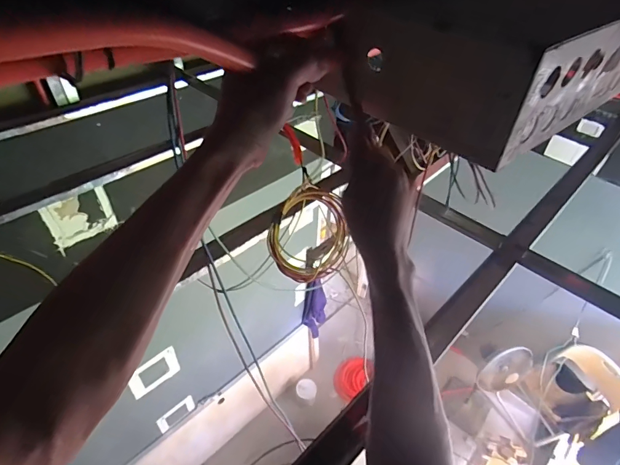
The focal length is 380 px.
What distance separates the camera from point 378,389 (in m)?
0.375

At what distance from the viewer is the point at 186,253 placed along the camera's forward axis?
30.4 centimetres

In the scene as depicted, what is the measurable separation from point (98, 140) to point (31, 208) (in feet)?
1.717

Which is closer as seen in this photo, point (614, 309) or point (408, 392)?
point (408, 392)

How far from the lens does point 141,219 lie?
29.2cm

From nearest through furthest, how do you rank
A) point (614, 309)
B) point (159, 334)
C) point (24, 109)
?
point (614, 309)
point (24, 109)
point (159, 334)

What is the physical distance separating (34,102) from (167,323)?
52.76 inches

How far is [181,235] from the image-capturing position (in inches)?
11.73

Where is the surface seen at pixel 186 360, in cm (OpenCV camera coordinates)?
(-79.9, 82.7, 243.3)

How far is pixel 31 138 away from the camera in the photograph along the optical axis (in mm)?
1136

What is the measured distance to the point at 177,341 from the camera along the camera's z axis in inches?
89.35

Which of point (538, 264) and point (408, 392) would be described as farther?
point (538, 264)

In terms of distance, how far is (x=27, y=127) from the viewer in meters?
1.112

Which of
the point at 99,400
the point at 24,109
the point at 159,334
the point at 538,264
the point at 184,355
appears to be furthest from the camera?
the point at 184,355

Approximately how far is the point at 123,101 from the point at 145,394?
1.799 meters

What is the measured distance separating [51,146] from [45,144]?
0.018m

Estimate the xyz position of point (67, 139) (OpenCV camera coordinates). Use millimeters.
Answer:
(-775, -296, 1209)

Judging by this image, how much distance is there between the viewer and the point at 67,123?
1.181 metres

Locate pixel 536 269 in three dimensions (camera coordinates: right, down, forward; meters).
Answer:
(0.807, 0.133, 1.348)

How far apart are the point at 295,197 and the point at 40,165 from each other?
1018 millimetres

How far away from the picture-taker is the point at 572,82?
33.1 cm

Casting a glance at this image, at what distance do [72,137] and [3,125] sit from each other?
0.177 m

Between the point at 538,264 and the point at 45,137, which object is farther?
the point at 538,264
